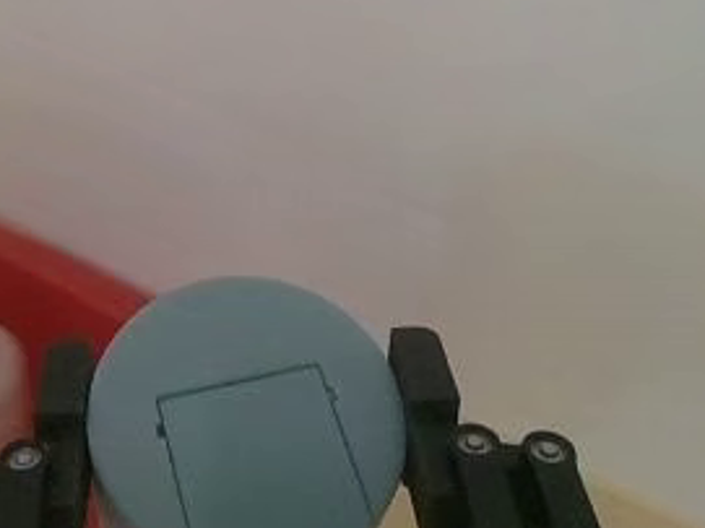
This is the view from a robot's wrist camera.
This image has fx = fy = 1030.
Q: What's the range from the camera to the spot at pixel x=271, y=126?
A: 32.0 cm.
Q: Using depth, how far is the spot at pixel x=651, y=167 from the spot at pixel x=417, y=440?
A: 13.5 cm.
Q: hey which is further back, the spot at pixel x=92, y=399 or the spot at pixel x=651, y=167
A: The spot at pixel x=651, y=167.
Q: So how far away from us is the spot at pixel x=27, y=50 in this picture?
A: 35.2 cm.
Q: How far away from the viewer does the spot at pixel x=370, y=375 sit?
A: 16.8 cm.
